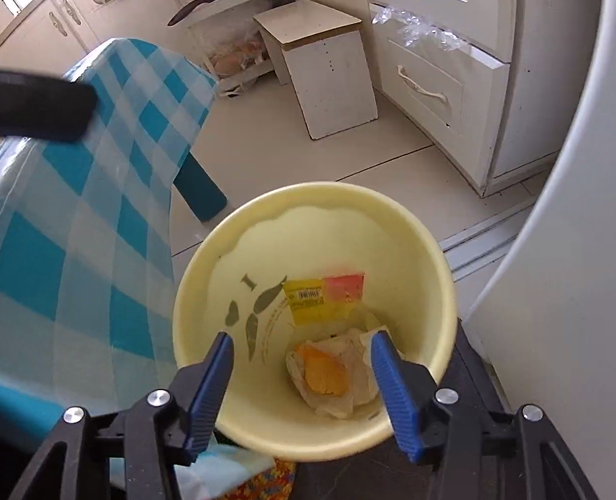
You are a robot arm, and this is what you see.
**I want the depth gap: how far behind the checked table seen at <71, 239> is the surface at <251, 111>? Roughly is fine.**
around 64 cm

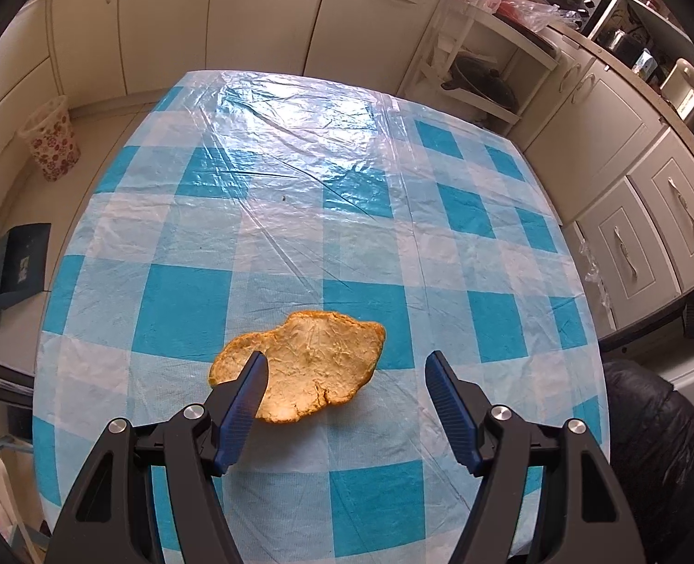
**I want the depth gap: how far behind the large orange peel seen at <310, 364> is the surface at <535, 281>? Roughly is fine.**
around 10 cm

